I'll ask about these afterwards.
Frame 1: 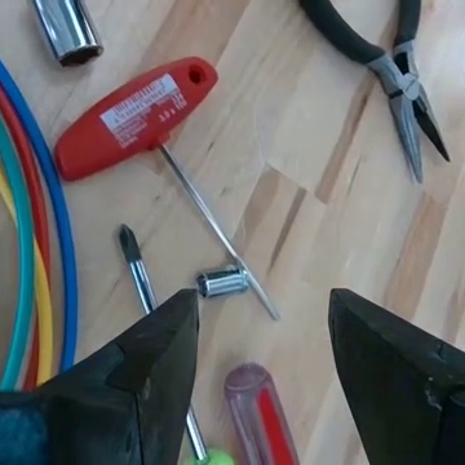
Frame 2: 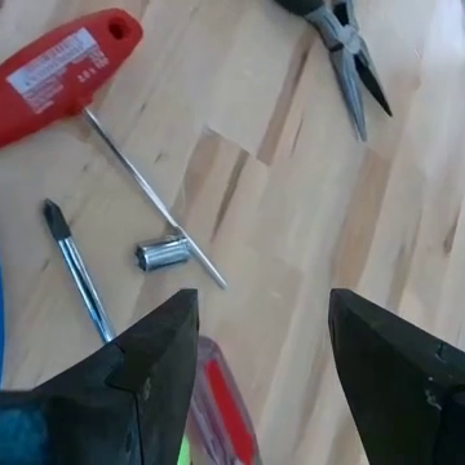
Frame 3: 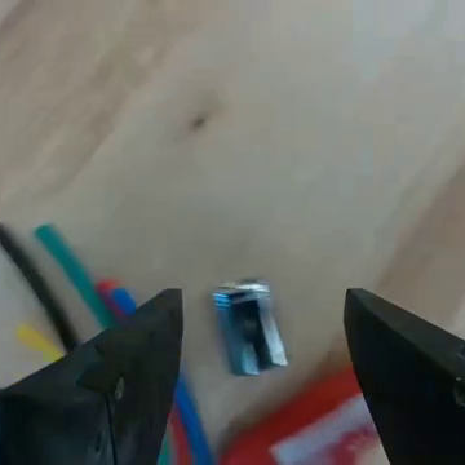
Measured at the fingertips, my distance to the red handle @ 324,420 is 4.3 cm.
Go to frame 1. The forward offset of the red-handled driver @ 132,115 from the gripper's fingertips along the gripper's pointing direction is 7.0 cm.
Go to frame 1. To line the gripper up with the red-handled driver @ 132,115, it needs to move 4.8 cm left.
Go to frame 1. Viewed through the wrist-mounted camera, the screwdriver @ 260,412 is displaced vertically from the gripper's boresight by 7.6 cm down.
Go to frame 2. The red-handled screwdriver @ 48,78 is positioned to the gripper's left.
